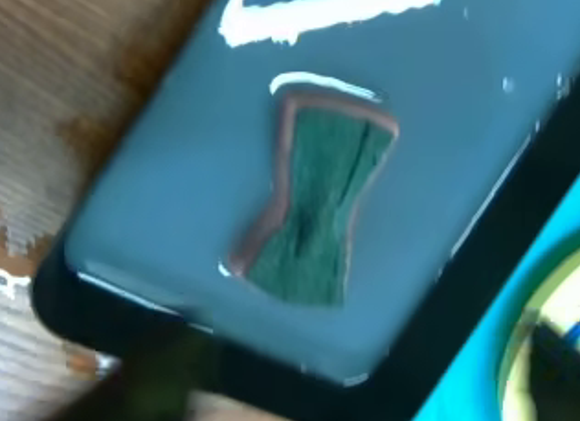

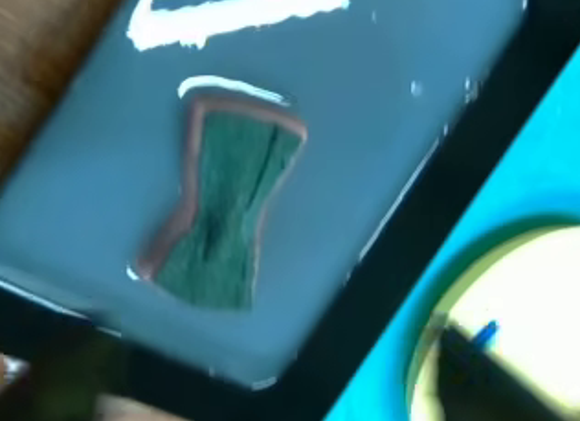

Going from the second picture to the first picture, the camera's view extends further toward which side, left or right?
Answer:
left
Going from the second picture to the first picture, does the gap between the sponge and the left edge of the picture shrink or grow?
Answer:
grow
